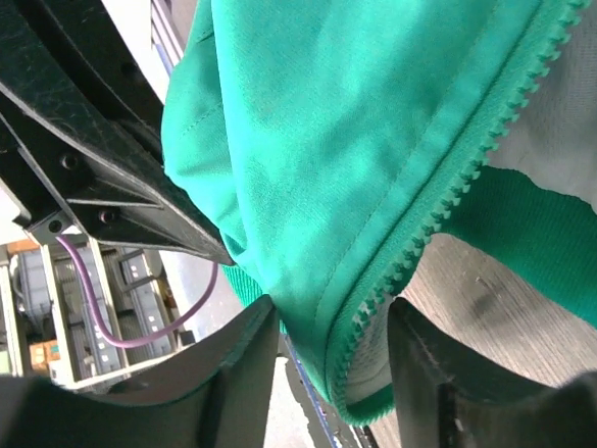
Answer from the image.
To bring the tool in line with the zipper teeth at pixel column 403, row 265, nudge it right.
